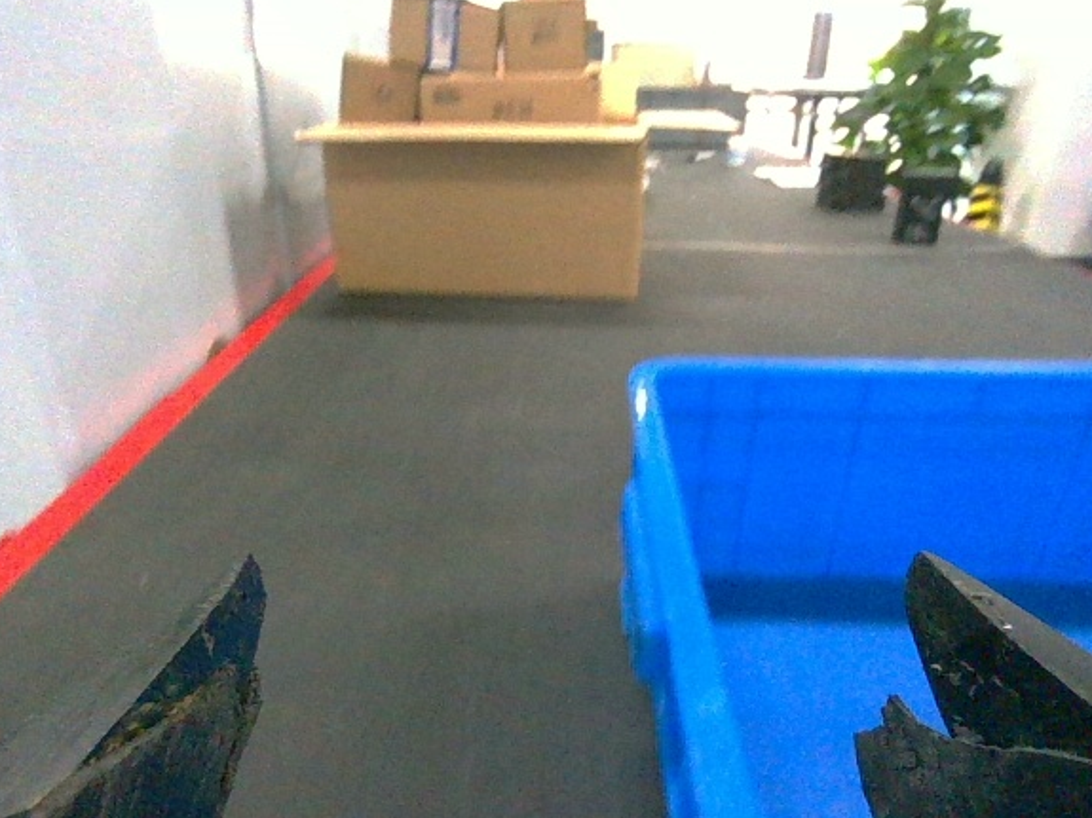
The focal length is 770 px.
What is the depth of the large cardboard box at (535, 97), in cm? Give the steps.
Real size ≈ 24.7 cm
Edges: (422, 97), (599, 97)
Apparent size = 599 − 422 = 177 px
Distance from the camera = focal length × real size / apparent size = 770 × 24.7 / 177 = 107.5 cm
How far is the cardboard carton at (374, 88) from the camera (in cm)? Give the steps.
Real size ≈ 11.2 cm
Edges: (342, 88), (418, 88)
Apparent size = 418 − 342 = 76 px
Distance from the camera = focal length × real size / apparent size = 770 × 11.2 / 76 = 113.5 cm
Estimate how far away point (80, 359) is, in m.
0.72
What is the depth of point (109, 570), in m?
0.58
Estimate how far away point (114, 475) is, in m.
0.71
